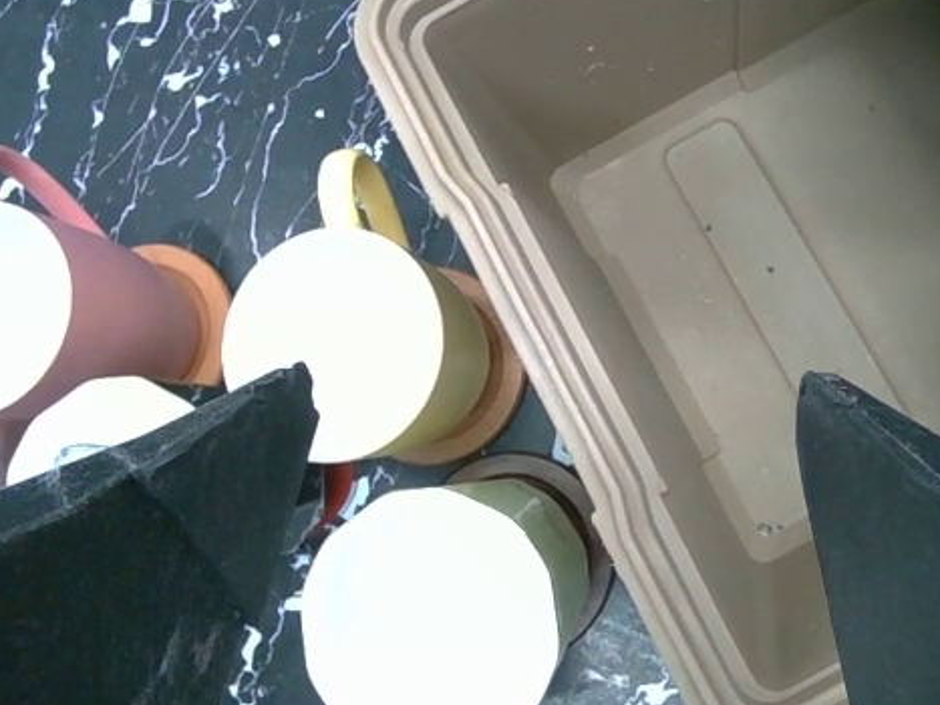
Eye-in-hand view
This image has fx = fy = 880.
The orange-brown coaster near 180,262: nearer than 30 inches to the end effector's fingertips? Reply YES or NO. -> YES
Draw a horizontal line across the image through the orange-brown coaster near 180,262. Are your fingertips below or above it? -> below
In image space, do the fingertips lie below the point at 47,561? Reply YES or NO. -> NO
